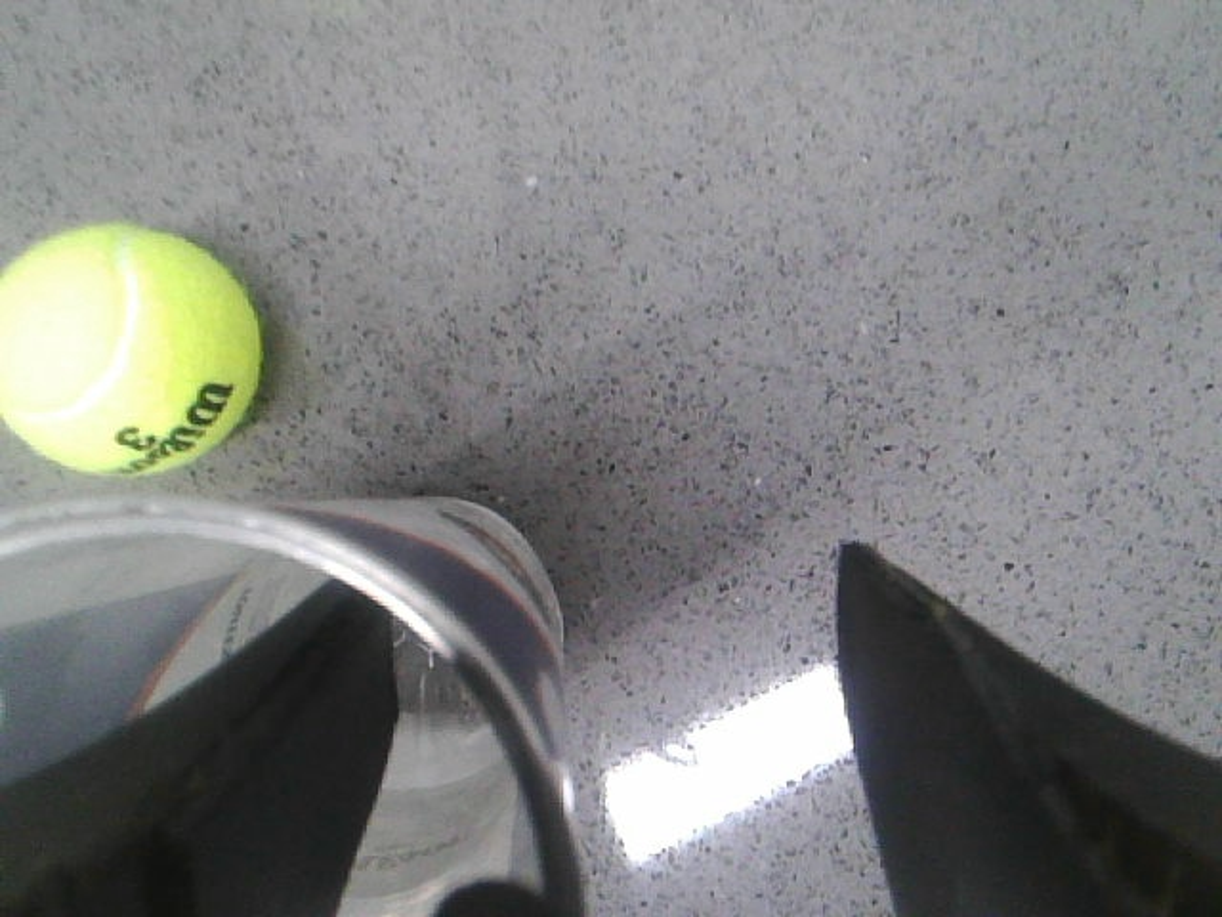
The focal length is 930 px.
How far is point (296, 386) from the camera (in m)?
0.29
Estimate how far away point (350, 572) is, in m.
0.12
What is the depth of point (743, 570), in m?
0.29
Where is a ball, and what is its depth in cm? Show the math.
Position in the image: (125, 346)
Edge pixels: (132, 224), (132, 474)
Apparent size = 474 - 224 = 250 px
Actual size: about 6.6 cm
Distance = focal length * actual size / apparent size = 930 * 6.6 / 250 = 24.6 cm
